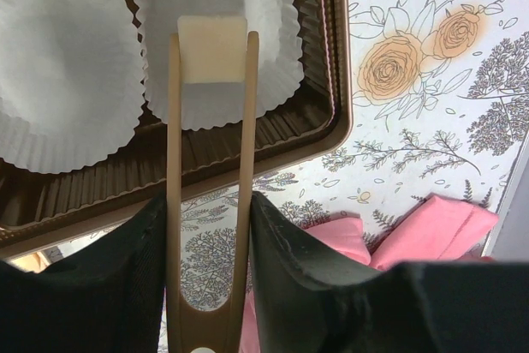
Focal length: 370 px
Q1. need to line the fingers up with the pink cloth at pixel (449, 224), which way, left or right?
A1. Right

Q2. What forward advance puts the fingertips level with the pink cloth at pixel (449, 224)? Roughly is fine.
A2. 6 centimetres

